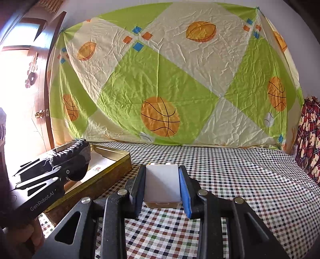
> Estimate the distance between the camera and the white toy brick seen at (162, 183). In m, please.
0.103m.
> What is the depth value of the point at (134, 180) in m?
0.092m.
> Which sits in front relative to the camera, the point at (107, 45) or the point at (155, 223)?
The point at (155, 223).
> Is it the point at (84, 70) or the point at (196, 37) that's farther from the camera?
The point at (84, 70).
> What's the camera's distance to the point at (78, 161) in m?
0.138m.
